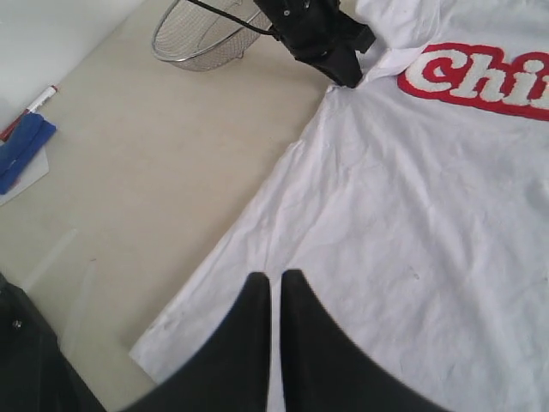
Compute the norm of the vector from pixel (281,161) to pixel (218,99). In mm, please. 193
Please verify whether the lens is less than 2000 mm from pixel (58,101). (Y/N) Y
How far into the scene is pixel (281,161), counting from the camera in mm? 493
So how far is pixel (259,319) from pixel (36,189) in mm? 686
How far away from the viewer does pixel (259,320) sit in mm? 88
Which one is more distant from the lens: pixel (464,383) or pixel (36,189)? pixel (36,189)
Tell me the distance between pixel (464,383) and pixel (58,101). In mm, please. 821
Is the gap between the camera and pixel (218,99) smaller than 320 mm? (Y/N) N
